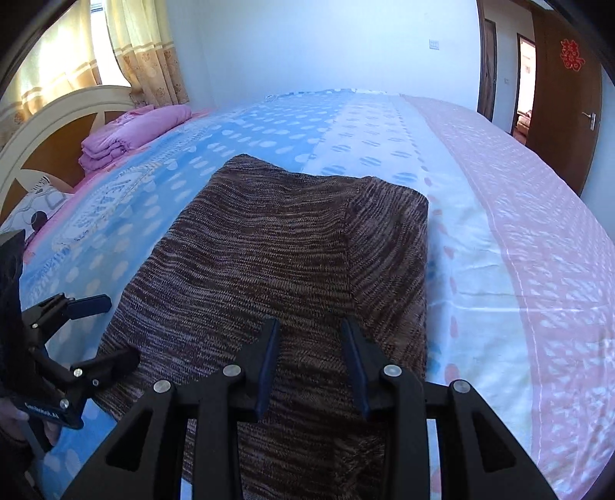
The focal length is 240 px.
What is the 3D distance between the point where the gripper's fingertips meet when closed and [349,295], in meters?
0.030

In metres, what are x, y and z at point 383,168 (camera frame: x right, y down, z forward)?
(0.093, -0.123, 0.273)

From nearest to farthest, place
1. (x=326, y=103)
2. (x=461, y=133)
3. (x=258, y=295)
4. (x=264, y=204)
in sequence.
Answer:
1. (x=258, y=295)
2. (x=264, y=204)
3. (x=461, y=133)
4. (x=326, y=103)

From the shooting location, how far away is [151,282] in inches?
5.96

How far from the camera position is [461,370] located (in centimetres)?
10.8

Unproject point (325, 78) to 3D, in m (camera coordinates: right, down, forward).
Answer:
(0.125, -1.560, 1.513)

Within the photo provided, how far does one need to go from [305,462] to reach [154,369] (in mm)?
106

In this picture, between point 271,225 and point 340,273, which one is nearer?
point 340,273

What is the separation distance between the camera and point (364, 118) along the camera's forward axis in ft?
1.527

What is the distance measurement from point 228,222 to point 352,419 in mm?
174

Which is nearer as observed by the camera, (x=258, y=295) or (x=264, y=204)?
(x=258, y=295)

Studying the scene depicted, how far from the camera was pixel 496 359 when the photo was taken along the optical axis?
0.348ft

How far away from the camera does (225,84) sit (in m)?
1.643

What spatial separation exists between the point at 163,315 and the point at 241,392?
107 millimetres

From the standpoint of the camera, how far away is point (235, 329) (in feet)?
0.433

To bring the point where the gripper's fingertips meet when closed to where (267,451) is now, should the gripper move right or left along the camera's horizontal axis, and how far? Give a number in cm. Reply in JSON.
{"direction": "left", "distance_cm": 2.2}

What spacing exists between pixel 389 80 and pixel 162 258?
209.1 cm

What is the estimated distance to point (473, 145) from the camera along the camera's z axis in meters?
0.347

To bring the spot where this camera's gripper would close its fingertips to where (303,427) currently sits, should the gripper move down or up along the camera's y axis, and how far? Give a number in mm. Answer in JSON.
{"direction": "down", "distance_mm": 42}

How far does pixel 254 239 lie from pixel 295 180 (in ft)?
0.282

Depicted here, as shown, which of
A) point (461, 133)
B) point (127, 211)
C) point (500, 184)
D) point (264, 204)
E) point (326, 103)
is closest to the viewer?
point (264, 204)

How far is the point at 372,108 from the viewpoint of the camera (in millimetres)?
561

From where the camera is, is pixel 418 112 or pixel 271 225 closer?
pixel 271 225

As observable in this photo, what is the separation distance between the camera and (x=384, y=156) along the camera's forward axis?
29.7cm

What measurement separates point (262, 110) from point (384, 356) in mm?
838

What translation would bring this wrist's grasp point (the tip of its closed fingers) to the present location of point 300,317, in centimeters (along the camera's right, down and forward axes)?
(-0.7, -0.6, 0.4)

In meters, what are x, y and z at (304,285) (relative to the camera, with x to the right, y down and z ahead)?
(-0.004, 0.012, 0.146)
